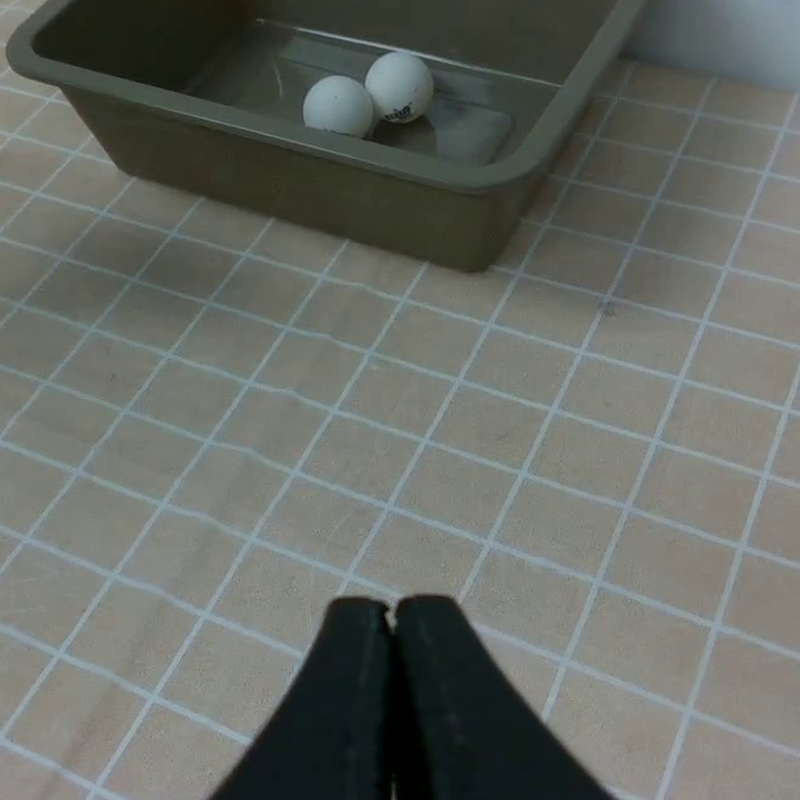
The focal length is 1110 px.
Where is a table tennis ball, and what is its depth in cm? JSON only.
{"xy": [399, 80], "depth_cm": 63.6}
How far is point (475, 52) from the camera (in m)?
0.688
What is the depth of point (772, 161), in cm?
61.4
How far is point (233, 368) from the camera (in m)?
0.554
